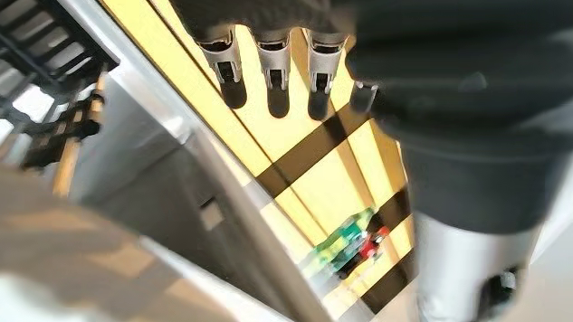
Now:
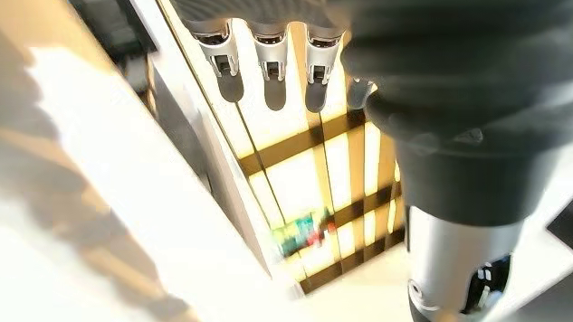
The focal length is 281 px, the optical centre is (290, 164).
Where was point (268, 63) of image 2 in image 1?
moved
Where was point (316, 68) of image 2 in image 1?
moved
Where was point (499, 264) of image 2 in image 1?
on the gripper
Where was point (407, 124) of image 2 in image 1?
on the gripper
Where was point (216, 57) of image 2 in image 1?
moved
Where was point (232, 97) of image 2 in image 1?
moved
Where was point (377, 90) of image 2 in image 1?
on the gripper
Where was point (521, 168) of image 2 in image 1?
on the gripper
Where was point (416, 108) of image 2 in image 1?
on the gripper
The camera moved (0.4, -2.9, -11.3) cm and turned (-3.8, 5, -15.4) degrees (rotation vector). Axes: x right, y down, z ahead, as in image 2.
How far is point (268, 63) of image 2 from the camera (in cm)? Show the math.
Match in image 1: it moved, so can't triangulate
Estimated depth ≈ 15.3 cm
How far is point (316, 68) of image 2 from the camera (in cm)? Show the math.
Match in image 1: it moved, so can't triangulate
Estimated depth ≈ 15.3 cm
